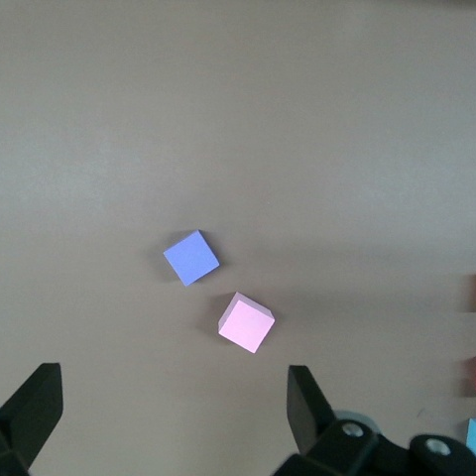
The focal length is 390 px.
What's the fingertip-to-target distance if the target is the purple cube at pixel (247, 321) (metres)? 0.420
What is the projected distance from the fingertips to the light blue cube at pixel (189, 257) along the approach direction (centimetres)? 40.1
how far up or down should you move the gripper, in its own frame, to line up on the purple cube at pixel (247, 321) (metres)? 0.092 down
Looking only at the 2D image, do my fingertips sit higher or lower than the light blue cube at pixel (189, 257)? lower
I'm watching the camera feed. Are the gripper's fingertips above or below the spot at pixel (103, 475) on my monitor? above
